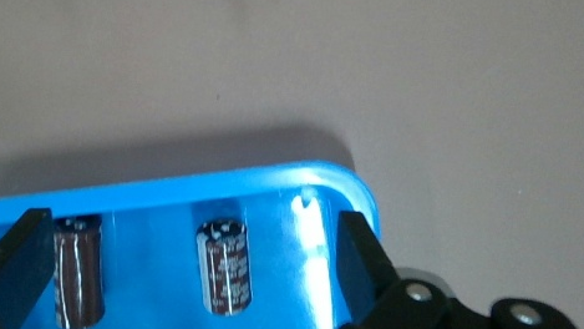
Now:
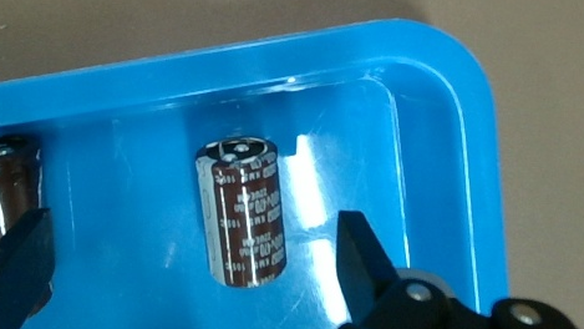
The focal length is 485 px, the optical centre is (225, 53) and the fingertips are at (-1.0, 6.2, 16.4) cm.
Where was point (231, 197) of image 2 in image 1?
[217, 261]
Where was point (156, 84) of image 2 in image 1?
[172, 193]
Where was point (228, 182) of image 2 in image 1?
[215, 252]
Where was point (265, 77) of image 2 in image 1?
[240, 192]
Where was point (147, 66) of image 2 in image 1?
[167, 183]
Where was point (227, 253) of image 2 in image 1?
[213, 294]
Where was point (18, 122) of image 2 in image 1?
[89, 212]
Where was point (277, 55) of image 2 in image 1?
[247, 179]
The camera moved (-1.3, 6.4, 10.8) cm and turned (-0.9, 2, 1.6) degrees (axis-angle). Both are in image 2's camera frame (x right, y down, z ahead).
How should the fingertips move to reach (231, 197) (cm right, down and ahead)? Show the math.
Match in image 1: (217, 261)
Lens distortion: small
Without the rotation = (217, 261) rotated by (0.9, -2, -1.6) degrees = (206, 253)
Parallax in y = 253 - 197 = 56 px
Pixels from centre = 253 - 53 = 200 px
Depth = (focal length * move down - pixels from centre * move ahead) / parallax = (485 * 6.4 - 200 * 10.8) / 56 = (3104 - 2160) / 56 = 944 / 56 = 16.9 cm
Right of the camera = (x - centre x) * depth / focal length = (231 - 225) * 16.9 / 485 = 0.2 cm
Down from the camera = (y - centre y) * depth / focal length = (197 - 53) * 16.9 / 485 = 5.0 cm
Offset = (right, down, depth) - fingertips = (0.2, 5.0, 16.9) - (-1.0, 6.2, 16.4) = (1.2, -1.2, 0.5) cm
Would closing now pinch that exact spot? maybe
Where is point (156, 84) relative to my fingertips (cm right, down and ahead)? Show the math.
Match in image 1: (172, 193)
Lens distortion: small
Without the rotation = (172, 193) rotated by (0.9, -2, -1.6) degrees = (159, 187)
Parallax in y = 187 - 84 = 103 px
Pixels from centre = 187 - 53 = 134 px
Depth = (focal length * move down - pixels from centre * move ahead) / parallax = (485 * 6.4 - 134 * 10.8) / 103 = (3104 - 1447.2) / 103 = 1656.8 / 103 = 16.1 cm
Right of the camera = (x - centre x) * depth / focal length = (156 - 225) * 16.1 / 485 = -2.3 cm
Down from the camera = (y - centre y) * depth / focal length = (84 - 53) * 16.1 / 485 = 1.0 cm
Offset = (right, down, depth) - fingertips = (-2.3, 1.0, 16.1) - (-1.0, 6.2, 16.4) = (-1.3, -5.2, -0.3) cm
Would closing now pinch that exact spot? no
